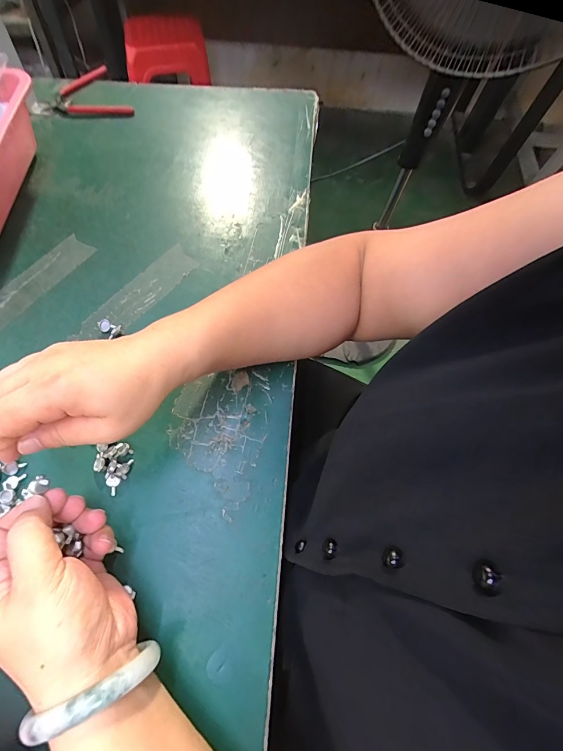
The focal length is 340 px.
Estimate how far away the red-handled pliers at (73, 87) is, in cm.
53.5
